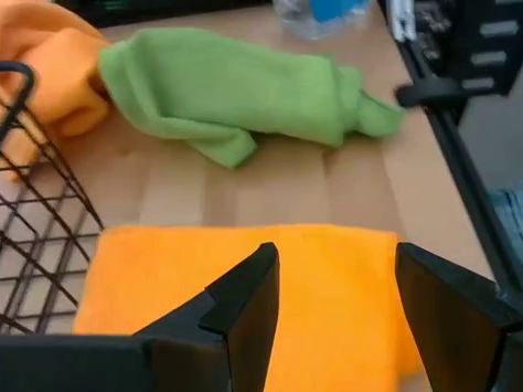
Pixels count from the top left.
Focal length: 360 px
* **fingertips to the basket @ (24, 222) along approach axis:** 5.9 inches
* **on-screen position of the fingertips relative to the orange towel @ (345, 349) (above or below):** above
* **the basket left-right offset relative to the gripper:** 8.7 inches to the left
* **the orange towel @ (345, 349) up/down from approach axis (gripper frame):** 2.8 inches down
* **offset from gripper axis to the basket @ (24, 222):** 8.7 inches to the left / 2.0 inches down
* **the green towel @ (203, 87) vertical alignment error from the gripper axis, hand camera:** 1.8 inches up
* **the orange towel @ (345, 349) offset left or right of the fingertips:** 0.4 inches to the right
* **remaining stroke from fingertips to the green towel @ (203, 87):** 7.0 inches
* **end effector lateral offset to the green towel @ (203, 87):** 3.3 inches to the left
